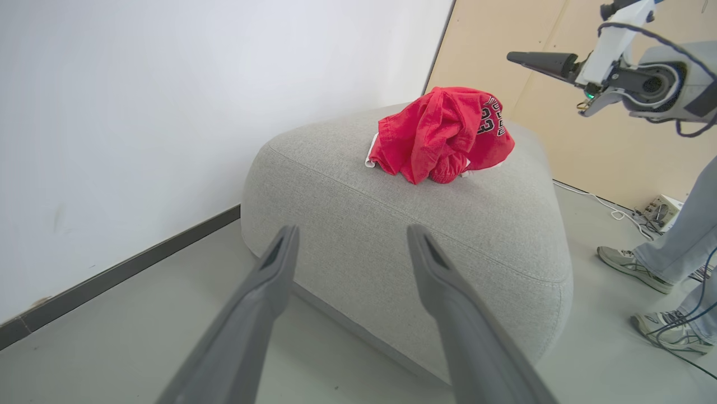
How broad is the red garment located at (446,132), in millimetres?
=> 127 millimetres.
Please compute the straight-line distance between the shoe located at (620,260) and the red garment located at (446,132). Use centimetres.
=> 115 centimetres.
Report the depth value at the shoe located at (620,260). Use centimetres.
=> 100 centimetres.
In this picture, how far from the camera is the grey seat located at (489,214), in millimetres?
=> 380 millimetres.
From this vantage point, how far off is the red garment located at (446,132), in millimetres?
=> 351 millimetres.
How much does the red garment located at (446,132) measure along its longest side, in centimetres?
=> 19 centimetres.
